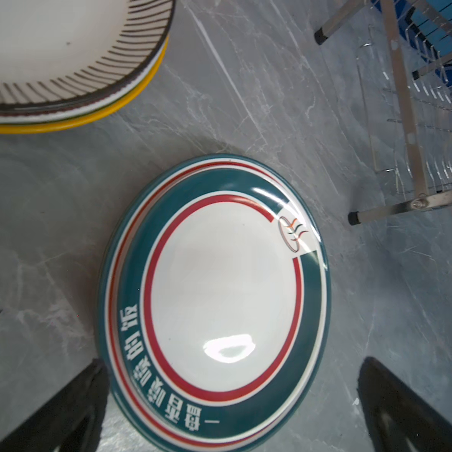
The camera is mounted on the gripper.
Find: distance between gripper tips and the plate near [215, 279]. I need it in centimetres. Number only.
Answer: 10.4
